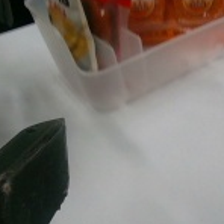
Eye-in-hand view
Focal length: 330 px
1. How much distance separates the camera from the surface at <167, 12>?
0.391 meters
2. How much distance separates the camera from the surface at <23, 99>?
0.394 meters
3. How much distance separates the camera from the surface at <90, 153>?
0.298 meters
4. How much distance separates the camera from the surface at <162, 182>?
0.254 meters
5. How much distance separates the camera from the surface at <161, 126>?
0.305 meters
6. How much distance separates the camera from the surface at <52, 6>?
0.353 meters
